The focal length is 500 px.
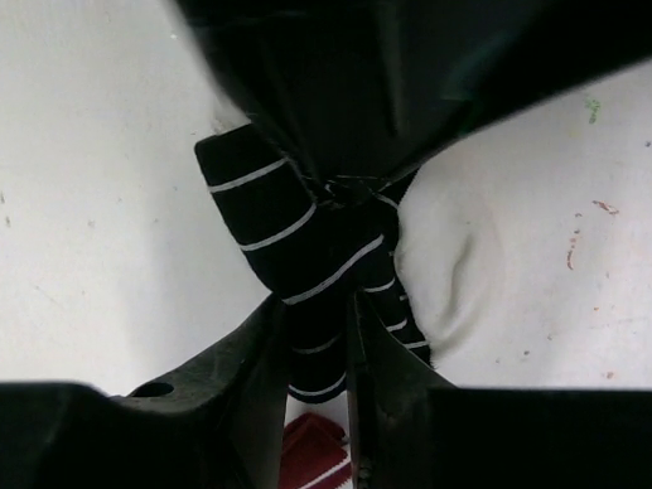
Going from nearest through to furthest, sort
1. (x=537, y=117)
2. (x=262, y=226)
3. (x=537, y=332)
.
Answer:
(x=262, y=226)
(x=537, y=117)
(x=537, y=332)

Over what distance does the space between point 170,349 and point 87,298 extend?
3.3 cm

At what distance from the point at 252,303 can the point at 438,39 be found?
0.376 feet

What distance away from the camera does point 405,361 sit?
0.091m

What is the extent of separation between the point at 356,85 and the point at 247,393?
0.181ft

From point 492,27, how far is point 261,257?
0.245 feet

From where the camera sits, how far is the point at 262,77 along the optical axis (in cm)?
8.0

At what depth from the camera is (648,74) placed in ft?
0.445

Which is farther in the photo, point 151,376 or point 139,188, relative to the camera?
point 151,376

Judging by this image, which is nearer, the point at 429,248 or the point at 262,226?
the point at 262,226

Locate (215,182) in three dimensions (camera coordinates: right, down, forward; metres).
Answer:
(-0.026, -0.015, 0.118)

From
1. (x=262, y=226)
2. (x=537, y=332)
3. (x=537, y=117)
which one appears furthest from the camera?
(x=537, y=332)

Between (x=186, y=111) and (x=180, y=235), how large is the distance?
0.039 metres

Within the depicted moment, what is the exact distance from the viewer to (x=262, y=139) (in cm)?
11.4

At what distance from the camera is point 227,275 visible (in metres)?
0.165

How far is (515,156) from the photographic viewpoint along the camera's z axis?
0.479 ft

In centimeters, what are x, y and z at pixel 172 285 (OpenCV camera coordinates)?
(-5.2, 1.4, 16.7)

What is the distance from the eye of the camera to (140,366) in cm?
18.0

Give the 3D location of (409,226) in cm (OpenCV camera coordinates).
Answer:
(2.6, -0.6, 15.5)

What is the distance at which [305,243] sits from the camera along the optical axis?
4.81 inches

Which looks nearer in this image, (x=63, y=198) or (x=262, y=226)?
(x=262, y=226)

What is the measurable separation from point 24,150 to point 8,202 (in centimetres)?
1.9

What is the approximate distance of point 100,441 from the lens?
0.041 metres
